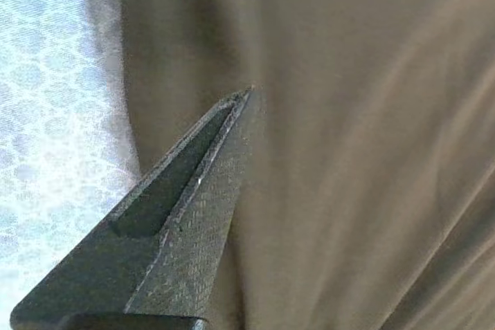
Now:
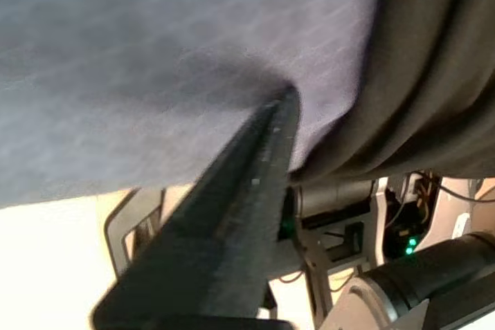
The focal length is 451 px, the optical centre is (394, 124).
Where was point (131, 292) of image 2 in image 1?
on the gripper
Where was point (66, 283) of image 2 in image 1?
out of view
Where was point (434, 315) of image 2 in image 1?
out of view
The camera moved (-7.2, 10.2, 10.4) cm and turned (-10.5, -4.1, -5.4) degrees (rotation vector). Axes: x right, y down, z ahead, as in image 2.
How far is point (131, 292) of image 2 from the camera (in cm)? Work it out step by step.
In image 1: it moves with the camera, so can't triangulate
Depth by eye: about 6.4 cm
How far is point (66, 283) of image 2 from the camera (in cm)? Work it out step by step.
In image 1: out of view, so can't triangulate
Depth by eye: about 50.0 cm
